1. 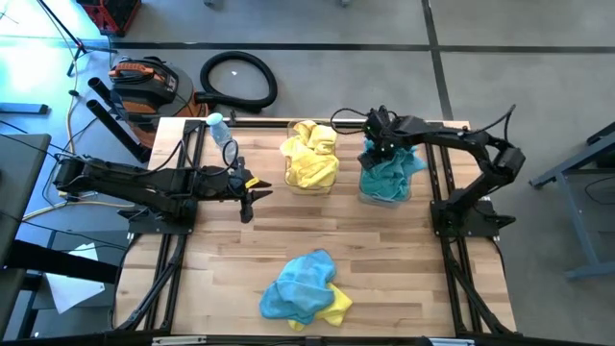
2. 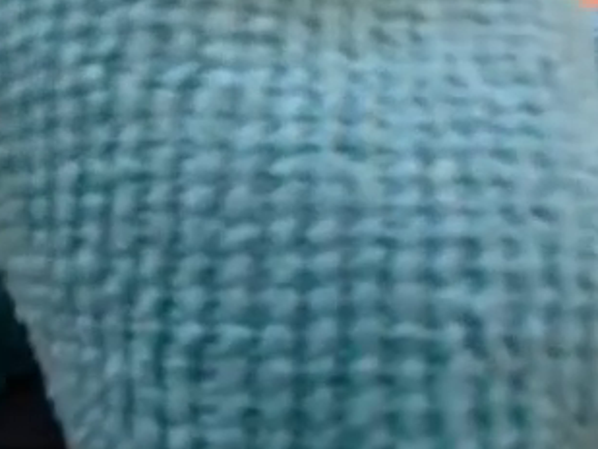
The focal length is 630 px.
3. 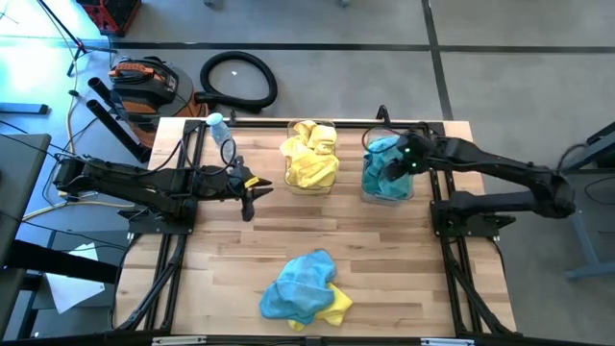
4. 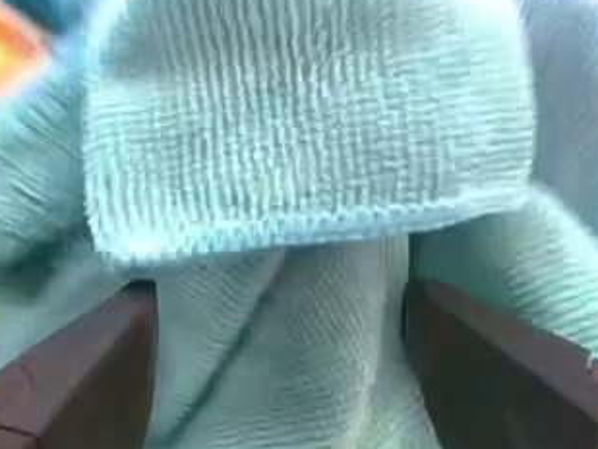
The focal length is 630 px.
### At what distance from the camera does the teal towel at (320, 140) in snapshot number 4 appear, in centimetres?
Along the camera's viewing axis, the teal towel at (320, 140) in snapshot number 4 is 9.3 cm out.

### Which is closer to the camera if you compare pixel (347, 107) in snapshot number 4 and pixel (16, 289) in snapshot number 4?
Weighing pixel (347, 107) in snapshot number 4 against pixel (16, 289) in snapshot number 4 for camera distance, the nearer is pixel (347, 107) in snapshot number 4.

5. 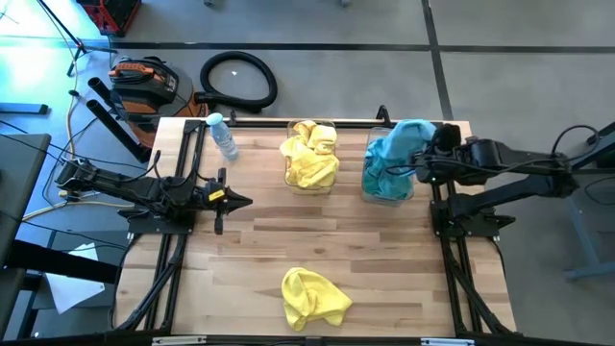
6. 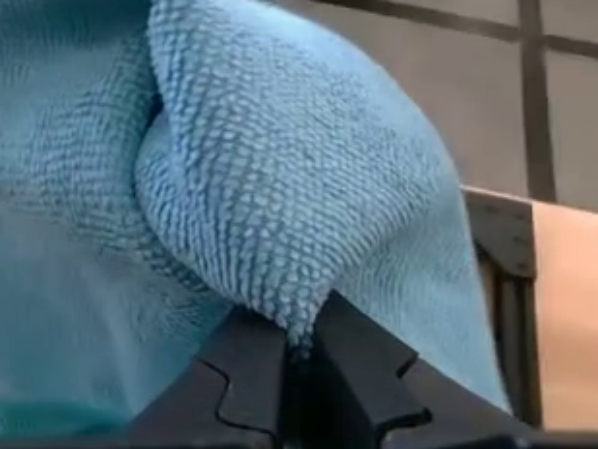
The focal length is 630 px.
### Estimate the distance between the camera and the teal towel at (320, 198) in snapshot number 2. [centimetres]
The teal towel at (320, 198) in snapshot number 2 lies at roughly 4.8 cm from the camera.

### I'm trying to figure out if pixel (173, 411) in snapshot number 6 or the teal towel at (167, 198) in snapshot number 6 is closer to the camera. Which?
Between pixel (173, 411) in snapshot number 6 and the teal towel at (167, 198) in snapshot number 6, the lens is nearest to pixel (173, 411) in snapshot number 6.

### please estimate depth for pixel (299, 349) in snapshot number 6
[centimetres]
The estimated depth of pixel (299, 349) in snapshot number 6 from the camera is 8.9 cm.

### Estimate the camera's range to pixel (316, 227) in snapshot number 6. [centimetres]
The z-distance from the camera to pixel (316, 227) in snapshot number 6 is 9.7 cm.

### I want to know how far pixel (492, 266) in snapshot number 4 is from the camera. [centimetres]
Looking through the camera, pixel (492, 266) in snapshot number 4 is about 10.4 cm away.

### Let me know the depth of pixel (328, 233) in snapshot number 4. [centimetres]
Looking through the camera, pixel (328, 233) in snapshot number 4 is about 9.5 cm away.

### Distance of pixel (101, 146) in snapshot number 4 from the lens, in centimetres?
Pixel (101, 146) in snapshot number 4 appears at a camera distance of 9.6 cm.

